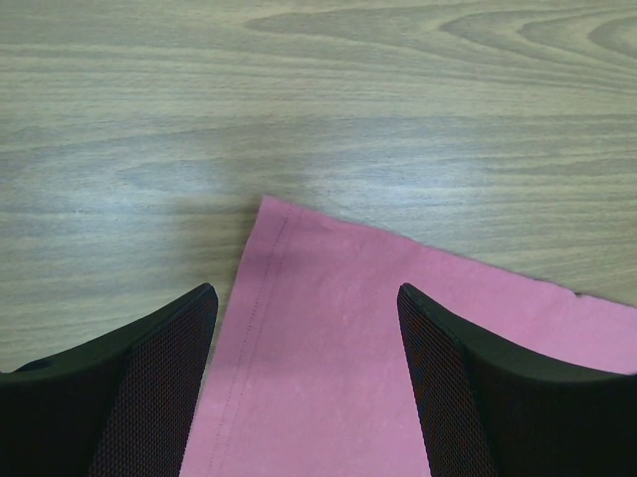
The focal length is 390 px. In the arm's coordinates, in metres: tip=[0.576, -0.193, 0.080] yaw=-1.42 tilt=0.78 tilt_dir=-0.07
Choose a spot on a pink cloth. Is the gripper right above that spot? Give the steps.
Pink cloth: at (309, 397)
Where the gripper would land: (286, 267)
Gap right in the picture ≈ 0.012 m
Gap up in the picture ≈ -0.075 m
Picture right, in the arm's axes = (cos(yaw), sin(yaw)) = (cos(-1.42), sin(-1.42)) = (0.150, -0.989)
Picture up, in the arm's axes = (-sin(yaw), cos(yaw)) = (0.989, 0.150)
Move = gap right × picture right + gap up × picture up = 0.012 × (0.150, -0.989) + (-0.075) × (0.989, 0.150) = (-0.072, -0.023) m
Target = tip + move = (0.576, -0.193) + (-0.072, -0.023) = (0.504, -0.216) m
Distance to move = √((-0.072)² + (-0.023)²) = 0.076 m
Lined up (within 0.02 m)? 0.076 ≥ 0.02, so no
